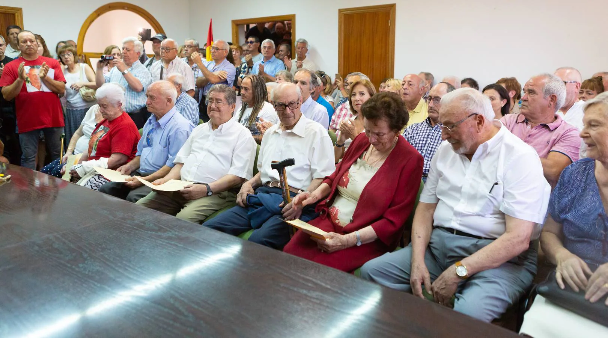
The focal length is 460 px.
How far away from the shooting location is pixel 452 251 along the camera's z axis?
1.85 metres

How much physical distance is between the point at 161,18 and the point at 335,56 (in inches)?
159

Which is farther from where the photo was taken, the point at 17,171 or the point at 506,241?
the point at 17,171

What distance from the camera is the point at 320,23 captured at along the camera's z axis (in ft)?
25.5

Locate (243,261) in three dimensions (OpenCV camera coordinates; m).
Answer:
(-0.18, 0.28, 1.36)

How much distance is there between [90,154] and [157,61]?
2.26 m

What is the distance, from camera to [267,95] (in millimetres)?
4133

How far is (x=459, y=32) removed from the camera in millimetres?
6277

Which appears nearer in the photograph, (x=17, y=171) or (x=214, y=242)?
(x=214, y=242)

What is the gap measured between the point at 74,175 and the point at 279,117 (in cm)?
178

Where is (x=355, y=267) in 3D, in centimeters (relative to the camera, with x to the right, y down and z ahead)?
(23, 44, 205)

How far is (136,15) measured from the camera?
9.13 meters

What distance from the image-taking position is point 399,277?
6.25ft

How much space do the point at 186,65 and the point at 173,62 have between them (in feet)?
0.48

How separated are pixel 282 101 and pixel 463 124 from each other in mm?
1162

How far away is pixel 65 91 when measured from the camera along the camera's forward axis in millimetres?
5555

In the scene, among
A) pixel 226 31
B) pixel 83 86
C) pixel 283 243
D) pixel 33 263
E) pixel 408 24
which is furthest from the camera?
pixel 226 31

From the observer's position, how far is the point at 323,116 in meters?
3.97

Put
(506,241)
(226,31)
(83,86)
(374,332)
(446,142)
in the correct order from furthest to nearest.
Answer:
1. (226,31)
2. (83,86)
3. (446,142)
4. (506,241)
5. (374,332)

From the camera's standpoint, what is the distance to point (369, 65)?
736 centimetres

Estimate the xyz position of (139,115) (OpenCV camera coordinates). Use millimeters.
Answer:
(-1792, -585, 4949)

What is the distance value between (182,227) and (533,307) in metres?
1.24

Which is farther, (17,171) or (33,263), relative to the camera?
(17,171)
